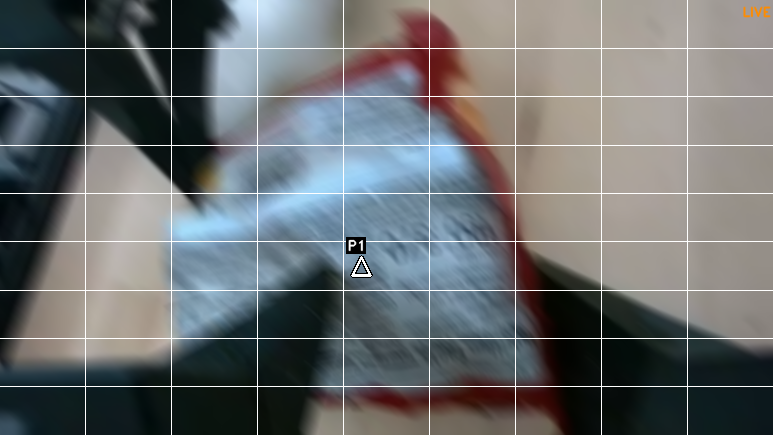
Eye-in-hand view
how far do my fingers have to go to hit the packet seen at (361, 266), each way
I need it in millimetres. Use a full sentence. In the tool frame, the packet seen at (361, 266) is offset from the fingertips by 17 millimetres left, 9 millimetres up and 6 millimetres back.
